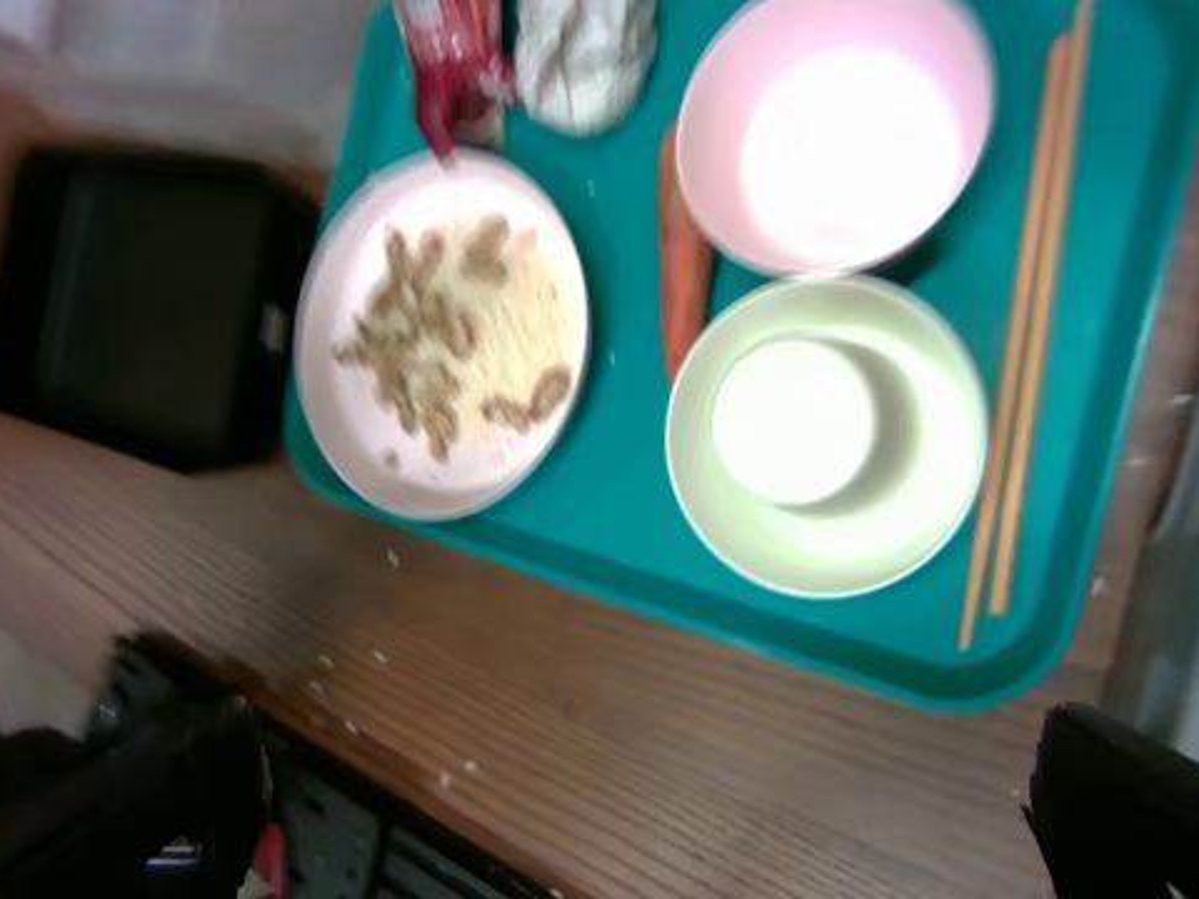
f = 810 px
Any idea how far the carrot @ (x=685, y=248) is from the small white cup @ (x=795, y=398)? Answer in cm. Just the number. 11.7
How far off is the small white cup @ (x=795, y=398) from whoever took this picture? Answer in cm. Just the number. 26.6
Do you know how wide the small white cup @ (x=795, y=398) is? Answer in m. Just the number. 0.054
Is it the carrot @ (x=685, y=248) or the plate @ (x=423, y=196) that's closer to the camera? carrot
